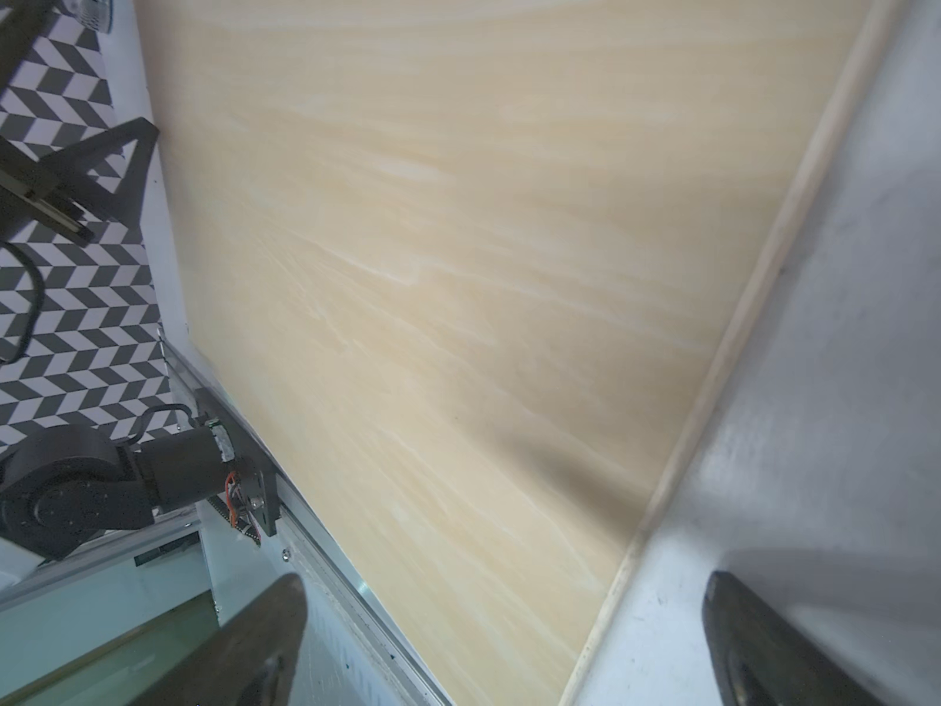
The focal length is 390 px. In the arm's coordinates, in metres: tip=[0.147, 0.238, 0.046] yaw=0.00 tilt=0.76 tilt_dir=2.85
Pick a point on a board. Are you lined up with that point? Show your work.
Board: pixel (489, 202)
Where the gripper would land, going straight down: (557, 516)
Offset right in the image ≈ -0.024 m
Offset up in the image ≈ 0.086 m
Image right, in the arm's axes = (cos(yaw), sin(yaw)) = (cos(0.00), sin(0.00)) = (1.000, 0.000)
Image up, in the arm's axes = (-sin(yaw), cos(yaw)) = (0.000, 1.000)
Move = offset right × image right + offset up × image up = -0.024 × (1.000, 0.000) + 0.086 × (0.000, 1.000) = (-0.024, 0.086) m
Goal = tip + move = (0.147, 0.238) + (-0.024, 0.086) = (0.123, 0.324) m
Distance to move = √((-0.024)² + 0.086²) = 0.089 m
Lined up (within 0.02 m)? 0.089 ≥ 0.02, so no
